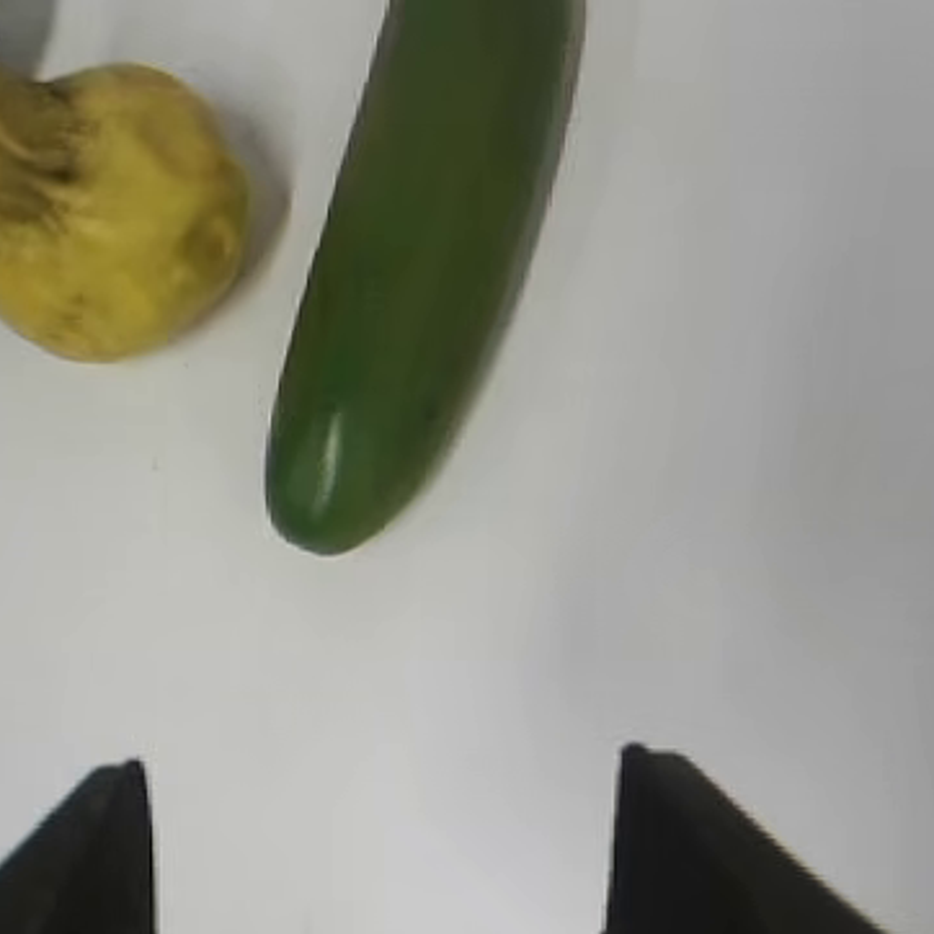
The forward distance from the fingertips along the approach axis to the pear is eight inches.
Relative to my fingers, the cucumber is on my right.
